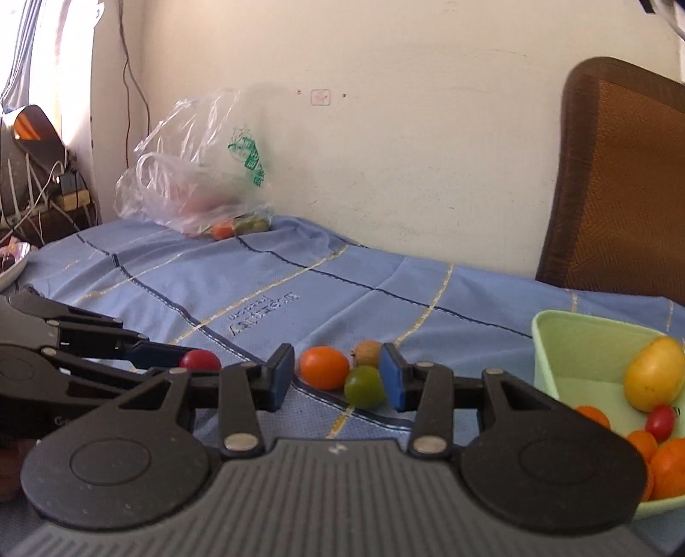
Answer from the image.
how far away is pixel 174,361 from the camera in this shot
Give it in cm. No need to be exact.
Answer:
18 cm
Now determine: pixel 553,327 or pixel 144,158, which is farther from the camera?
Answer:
Pixel 144,158
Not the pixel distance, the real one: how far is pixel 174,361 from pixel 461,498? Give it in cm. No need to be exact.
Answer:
19 cm
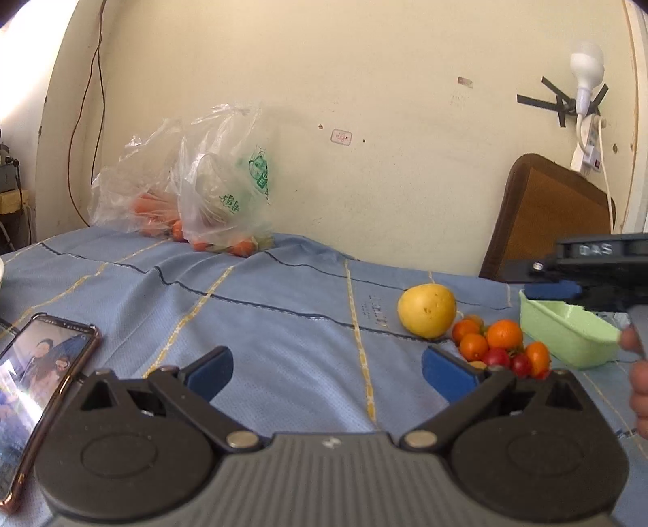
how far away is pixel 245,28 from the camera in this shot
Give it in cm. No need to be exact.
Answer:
39 cm
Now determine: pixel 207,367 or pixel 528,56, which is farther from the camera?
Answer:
Pixel 528,56
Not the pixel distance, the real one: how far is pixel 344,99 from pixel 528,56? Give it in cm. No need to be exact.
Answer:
41 cm
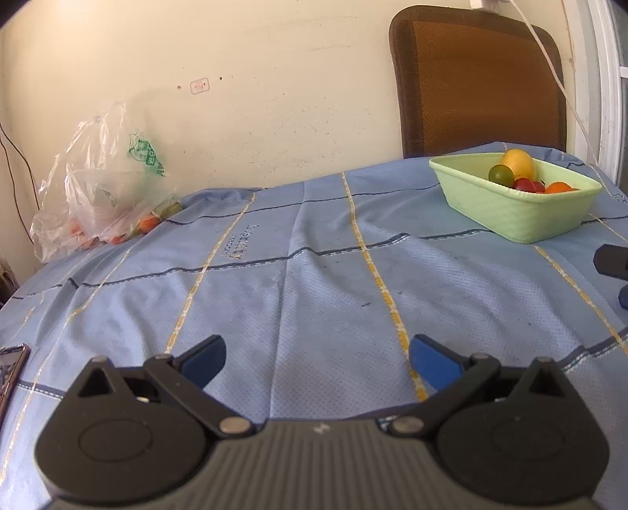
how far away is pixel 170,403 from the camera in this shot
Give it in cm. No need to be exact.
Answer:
7 cm
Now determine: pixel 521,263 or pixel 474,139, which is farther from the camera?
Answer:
Pixel 474,139
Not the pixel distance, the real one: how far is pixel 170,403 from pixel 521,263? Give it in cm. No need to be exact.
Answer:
24 cm
